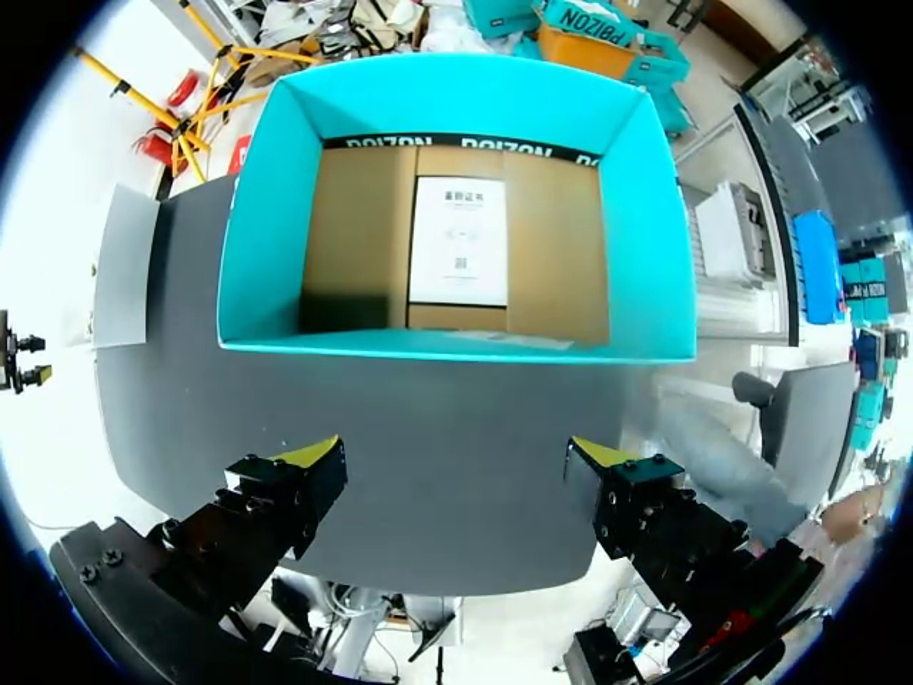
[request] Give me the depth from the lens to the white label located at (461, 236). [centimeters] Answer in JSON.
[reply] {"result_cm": 34}
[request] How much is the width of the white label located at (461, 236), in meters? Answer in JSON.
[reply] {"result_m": 0.11}
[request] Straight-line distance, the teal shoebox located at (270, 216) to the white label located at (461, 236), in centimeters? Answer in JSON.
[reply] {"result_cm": 22}
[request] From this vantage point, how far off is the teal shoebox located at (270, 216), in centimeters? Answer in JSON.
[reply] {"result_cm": 25}
